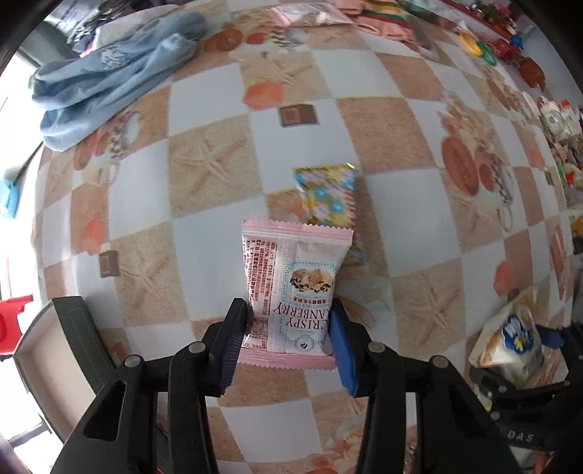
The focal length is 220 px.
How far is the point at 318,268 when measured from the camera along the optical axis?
0.351 feet

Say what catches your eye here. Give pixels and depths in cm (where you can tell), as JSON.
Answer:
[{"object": "checked tablecloth", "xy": [204, 233], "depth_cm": 13.8}, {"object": "open cardboard box", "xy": [47, 365]}, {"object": "blue garment", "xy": [109, 77]}, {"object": "pink-edged cranberry crisp packet", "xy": [292, 288], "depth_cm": 10.9}]

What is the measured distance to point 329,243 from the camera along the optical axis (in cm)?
10.5

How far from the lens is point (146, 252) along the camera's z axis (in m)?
0.139

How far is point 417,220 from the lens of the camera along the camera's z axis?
0.448 ft

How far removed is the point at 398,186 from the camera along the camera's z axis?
0.138 m

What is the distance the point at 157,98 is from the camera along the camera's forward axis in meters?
0.148

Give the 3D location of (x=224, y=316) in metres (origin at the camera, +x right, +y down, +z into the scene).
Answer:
(-0.040, 0.044, 0.135)

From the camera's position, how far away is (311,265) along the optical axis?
0.351 feet

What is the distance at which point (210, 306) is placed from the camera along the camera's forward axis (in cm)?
13.5

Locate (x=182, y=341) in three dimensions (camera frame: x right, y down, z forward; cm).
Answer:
(-7.2, 6.5, 13.4)

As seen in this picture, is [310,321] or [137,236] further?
[137,236]

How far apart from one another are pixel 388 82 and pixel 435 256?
0.154 meters

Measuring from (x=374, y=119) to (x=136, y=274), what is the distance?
8.40 inches

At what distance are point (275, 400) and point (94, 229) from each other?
201 mm

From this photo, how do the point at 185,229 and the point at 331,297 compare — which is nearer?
the point at 331,297

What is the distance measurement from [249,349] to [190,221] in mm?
90
